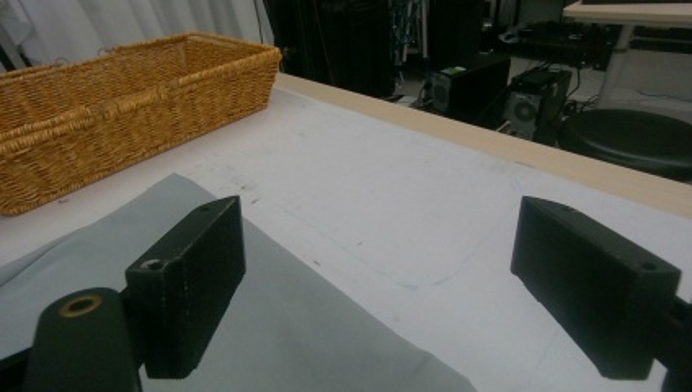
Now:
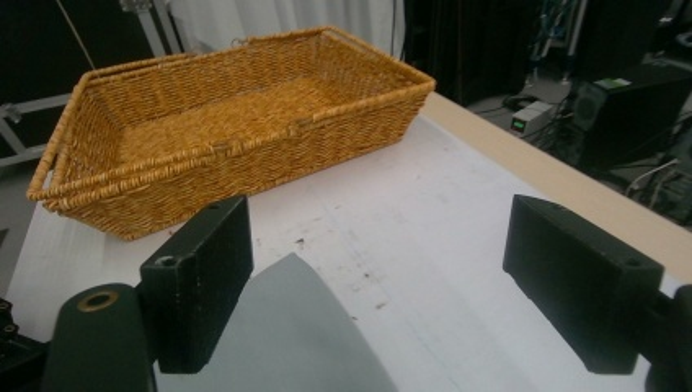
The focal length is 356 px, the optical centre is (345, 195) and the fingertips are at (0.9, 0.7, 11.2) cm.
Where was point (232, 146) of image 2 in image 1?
[108, 108]
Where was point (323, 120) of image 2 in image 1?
[190, 84]
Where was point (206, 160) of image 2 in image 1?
[85, 123]
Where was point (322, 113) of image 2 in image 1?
[186, 78]
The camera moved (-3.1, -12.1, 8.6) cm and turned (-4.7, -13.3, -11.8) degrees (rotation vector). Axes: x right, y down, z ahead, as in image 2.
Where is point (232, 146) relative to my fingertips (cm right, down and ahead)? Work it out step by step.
In image 1: (108, 108)
Lens distortion: small
With the camera's turn undone = (108, 108) rotated by (4.7, 13.3, 11.8) degrees = (231, 53)
Shift in y = 53 - 146 = -93 px
Pixels from centre = 53 - 195 = -142 px
Depth = (focal length · move down - pixels from centre · move ahead) / shift = (356 · (-12.1) - (-142) · 8.6) / (-93) = (-4307.6 - (-1221.2)) / (-93) = -3086.4 / (-93) = 33.2 cm
Right of the camera = (x - centre x) · depth / focal length = (232 - 345) · 33.2 / 356 = -10.5 cm
Down from the camera = (y - centre y) · depth / focal length = (146 - 195) · 33.2 / 356 = -4.6 cm
From the fingertips = (right, down, depth) - fingertips = (-10.5, -4.6, 33.2) - (0.9, 0.7, 11.2) = (-11.4, -5.3, 22.0) cm
Is that point where the fingertips would close? no
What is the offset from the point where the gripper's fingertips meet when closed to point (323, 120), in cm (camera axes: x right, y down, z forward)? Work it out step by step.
In image 1: (190, 84)
Lens distortion: small
With the camera's turn undone = (190, 84) rotated by (4.7, 13.3, 11.8) degrees = (304, 39)
Shift in y = 39 - 120 = -81 px
Pixels from centre = 39 - 195 = -156 px
Depth = (focal length · move down - pixels from centre · move ahead) / shift = (356 · (-12.1) - (-156) · 8.6) / (-81) = (-4307.6 - (-1341.6)) / (-81) = -2966 / (-81) = 36.6 cm
Right of the camera = (x - centre x) · depth / focal length = (323 - 345) · 36.6 / 356 = -2.3 cm
Down from the camera = (y - centre y) · depth / focal length = (120 - 195) · 36.6 / 356 = -7.7 cm
From the fingertips = (right, down, depth) - fingertips = (-2.3, -7.7, 36.6) - (0.9, 0.7, 11.2) = (-3.2, -8.4, 25.4) cm
Is that point where the fingertips would close? no
